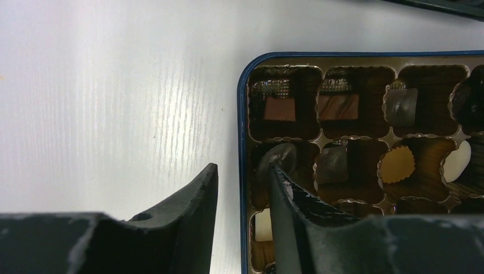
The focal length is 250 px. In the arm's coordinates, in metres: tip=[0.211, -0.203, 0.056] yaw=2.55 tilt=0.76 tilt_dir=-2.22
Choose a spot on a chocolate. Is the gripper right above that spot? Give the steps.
Chocolate: pixel (338, 105)
Spot straight below the gripper: (242, 168)
Gap right in the picture ≈ 0.068 m
Gap up in the picture ≈ 0.037 m
Picture right, in the arm's axes = (cos(yaw), sin(yaw)) = (cos(2.55), sin(2.55)) = (-0.830, 0.558)
Picture up, in the arm's axes = (-sin(yaw), cos(yaw)) = (-0.558, -0.830)
Move = gap right × picture right + gap up × picture up = 0.068 × (-0.830, 0.558) + 0.037 × (-0.558, -0.830) = (-0.077, 0.007) m
Target = tip + move = (0.211, -0.203) + (-0.077, 0.007) = (0.134, -0.196) m
Length of the move = √((-0.077)² + 0.007²) = 0.077 m
Lined up (within 0.02 m)? 0.077 ≥ 0.02, so no
